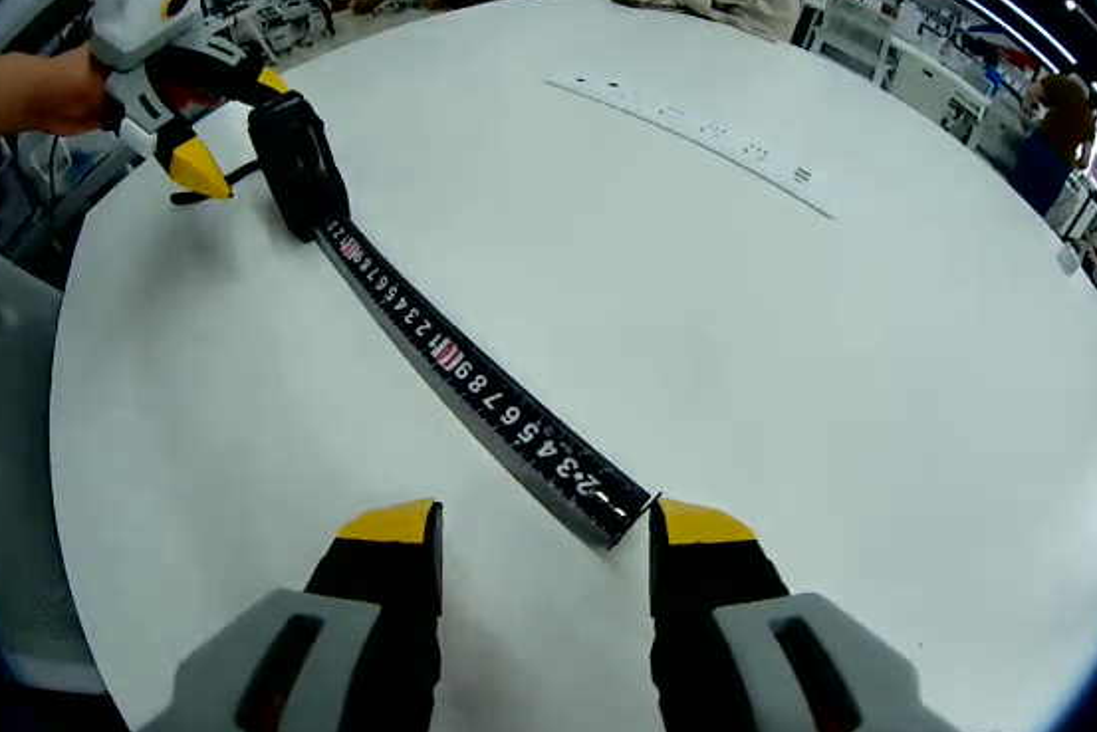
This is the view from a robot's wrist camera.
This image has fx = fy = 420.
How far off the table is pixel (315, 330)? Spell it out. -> Zero millimetres
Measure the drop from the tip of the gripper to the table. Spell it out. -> Twenty-six millimetres
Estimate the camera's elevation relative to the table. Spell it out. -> One hundred sixty-three millimetres
